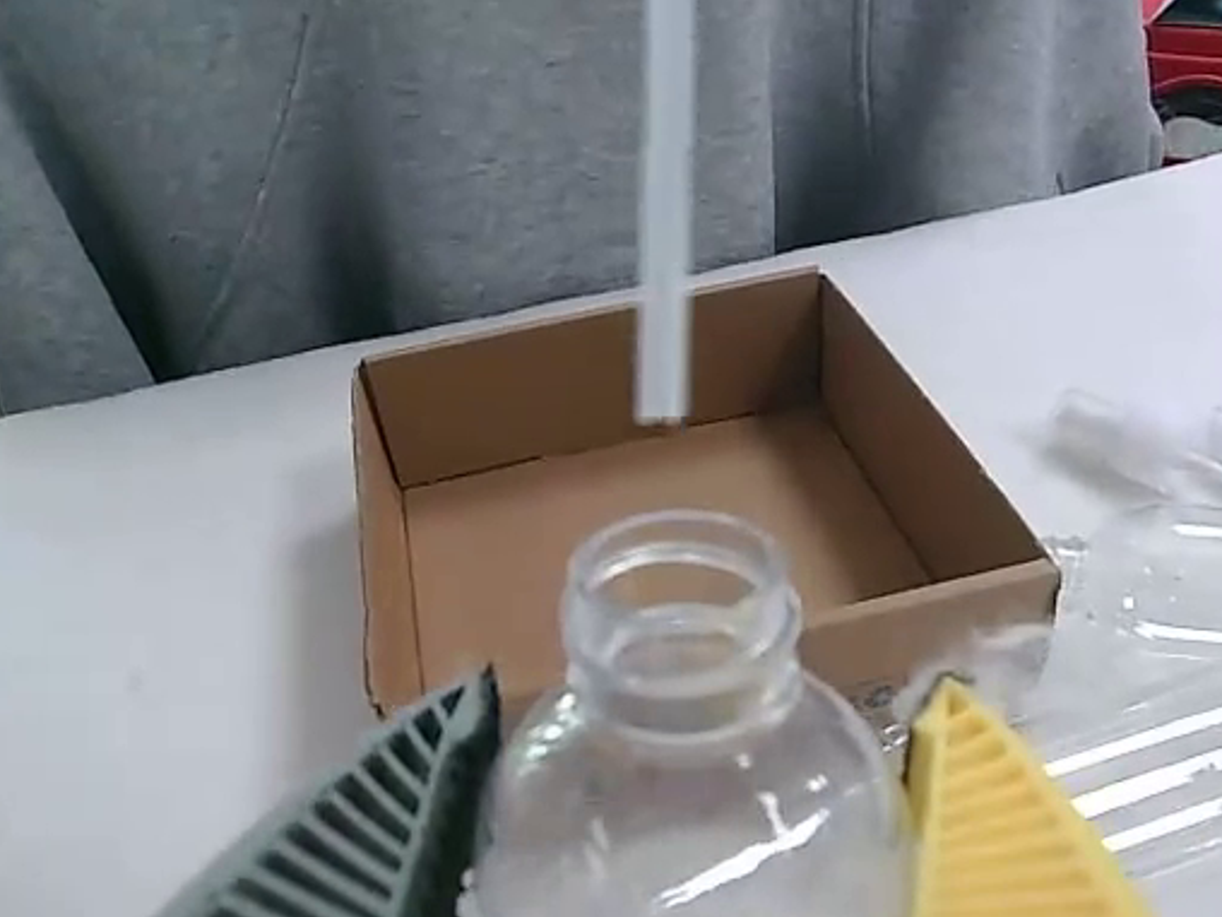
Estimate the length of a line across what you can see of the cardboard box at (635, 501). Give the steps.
Real span ~ 18.9 cm
Opposite edges: (358, 515), (992, 484)
Apparent span = sqrt((992 - 358)**2 + (515 - 484)**2) = 635 px
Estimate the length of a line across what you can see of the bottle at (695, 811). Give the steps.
Real span ~ 4.4 cm
Opposite edges: (484, 811), (903, 811)
Apparent span = 903 - 484 = 419 px
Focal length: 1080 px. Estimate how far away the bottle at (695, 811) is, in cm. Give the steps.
Depth = focal length * real span / apparent span = 1080 * 4.4 / 419 = 11.3 cm
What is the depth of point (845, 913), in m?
0.107
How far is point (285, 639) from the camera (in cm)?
37.3
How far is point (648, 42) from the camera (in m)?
0.439
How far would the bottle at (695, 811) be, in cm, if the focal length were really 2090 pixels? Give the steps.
Depth = focal length * real span / apparent span = 2090 * 4.4 / 419 = 21.9 cm
